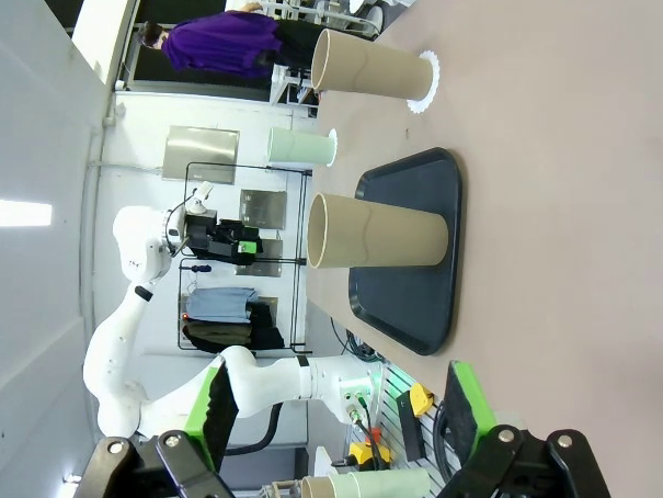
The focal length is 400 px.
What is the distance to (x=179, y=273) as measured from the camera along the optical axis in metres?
4.034

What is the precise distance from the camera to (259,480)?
4470 millimetres

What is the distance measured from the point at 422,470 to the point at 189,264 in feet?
12.230

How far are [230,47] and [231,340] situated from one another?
2.641 metres

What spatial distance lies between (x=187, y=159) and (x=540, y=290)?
4151mm

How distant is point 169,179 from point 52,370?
2269mm

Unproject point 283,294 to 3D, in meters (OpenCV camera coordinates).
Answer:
(-0.526, 0.495, 4.302)

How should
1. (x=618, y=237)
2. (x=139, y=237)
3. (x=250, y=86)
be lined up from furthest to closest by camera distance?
(x=250, y=86) → (x=139, y=237) → (x=618, y=237)

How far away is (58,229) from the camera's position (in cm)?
294.1

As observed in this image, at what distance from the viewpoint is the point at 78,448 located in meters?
3.146

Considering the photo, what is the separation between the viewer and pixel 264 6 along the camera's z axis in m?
2.703

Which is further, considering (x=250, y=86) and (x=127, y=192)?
(x=250, y=86)

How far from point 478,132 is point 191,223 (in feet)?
2.092

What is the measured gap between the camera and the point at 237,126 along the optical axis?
4.119 metres

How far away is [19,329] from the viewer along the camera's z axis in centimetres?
221.2

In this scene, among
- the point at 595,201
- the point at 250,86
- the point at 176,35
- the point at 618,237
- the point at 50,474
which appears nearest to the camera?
the point at 618,237

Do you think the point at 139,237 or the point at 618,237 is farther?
the point at 139,237

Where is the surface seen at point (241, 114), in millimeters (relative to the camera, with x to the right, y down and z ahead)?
(-984, -1475, 4127)

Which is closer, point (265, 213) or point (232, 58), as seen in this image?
point (232, 58)

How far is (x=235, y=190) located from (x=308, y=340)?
1819 mm

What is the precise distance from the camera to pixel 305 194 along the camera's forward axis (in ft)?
14.084

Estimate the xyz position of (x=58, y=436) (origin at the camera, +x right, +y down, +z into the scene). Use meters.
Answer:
(-2.465, 1.658, 2.696)

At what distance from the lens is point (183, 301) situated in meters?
4.035
